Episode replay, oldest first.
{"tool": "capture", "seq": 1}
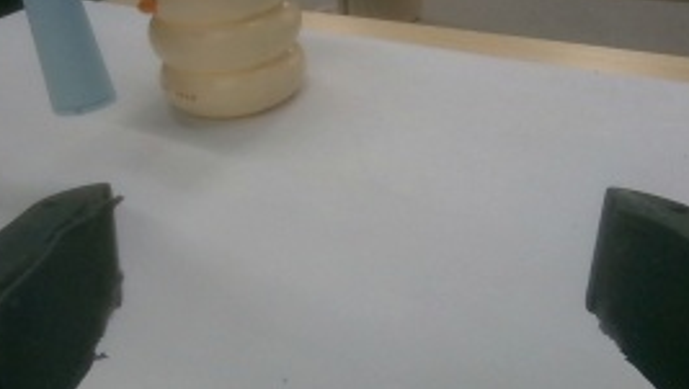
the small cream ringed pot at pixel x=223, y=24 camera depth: 331mm.
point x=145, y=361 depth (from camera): 217mm.
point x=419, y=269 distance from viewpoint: 254mm.
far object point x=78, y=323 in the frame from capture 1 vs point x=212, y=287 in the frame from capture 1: Point x=212, y=287 in the frame from capture 1.
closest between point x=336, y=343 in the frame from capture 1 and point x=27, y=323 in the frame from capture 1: Point x=27, y=323 in the frame from capture 1.
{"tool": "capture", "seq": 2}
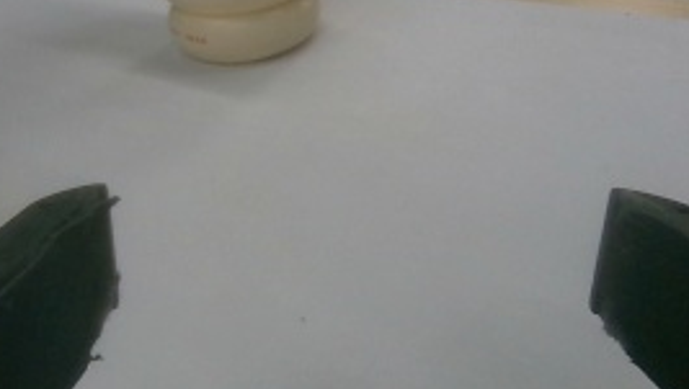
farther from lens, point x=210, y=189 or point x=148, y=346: Point x=210, y=189.
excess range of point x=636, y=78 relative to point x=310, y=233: 83mm.
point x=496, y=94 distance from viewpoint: 310mm.
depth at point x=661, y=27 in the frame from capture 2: 363mm.
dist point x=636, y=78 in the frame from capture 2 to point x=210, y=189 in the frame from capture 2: 238mm.
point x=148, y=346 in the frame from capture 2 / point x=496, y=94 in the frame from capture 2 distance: 220mm.
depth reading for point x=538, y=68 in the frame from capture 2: 331mm.
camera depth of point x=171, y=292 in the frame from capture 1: 246mm.
